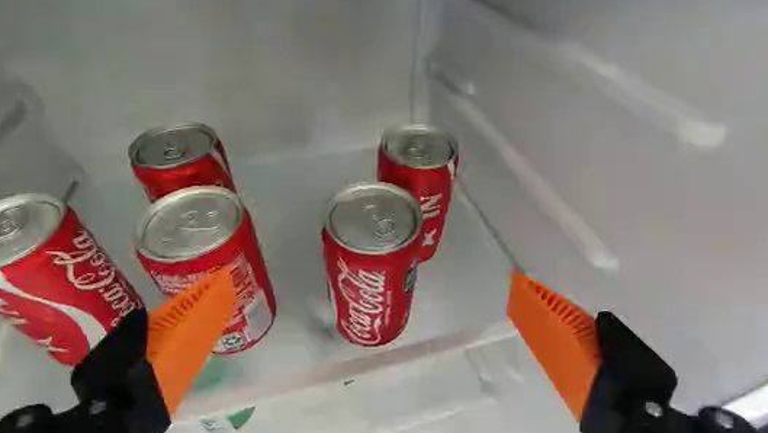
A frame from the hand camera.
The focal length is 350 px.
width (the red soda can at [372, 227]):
49 mm
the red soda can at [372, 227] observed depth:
180 mm
